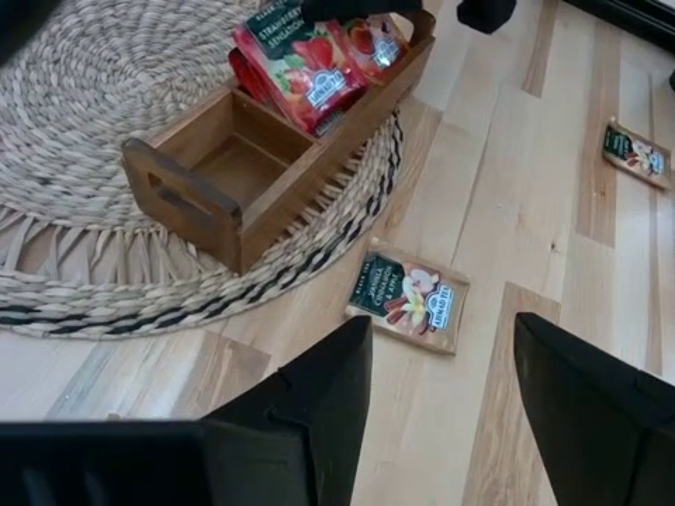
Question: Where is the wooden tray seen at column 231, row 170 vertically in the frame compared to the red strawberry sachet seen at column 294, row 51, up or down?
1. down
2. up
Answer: 1. down

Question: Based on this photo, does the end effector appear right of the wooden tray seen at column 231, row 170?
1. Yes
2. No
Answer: 1. Yes

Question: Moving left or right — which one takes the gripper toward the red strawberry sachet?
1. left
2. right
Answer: 1. left

